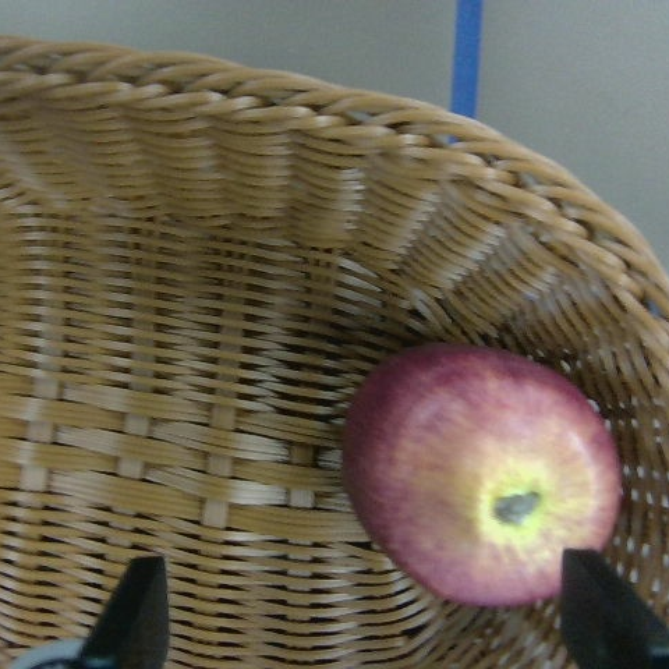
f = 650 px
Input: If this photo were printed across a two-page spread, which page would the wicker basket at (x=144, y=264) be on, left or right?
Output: left
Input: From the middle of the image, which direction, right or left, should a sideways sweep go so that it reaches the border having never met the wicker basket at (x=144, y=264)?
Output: right
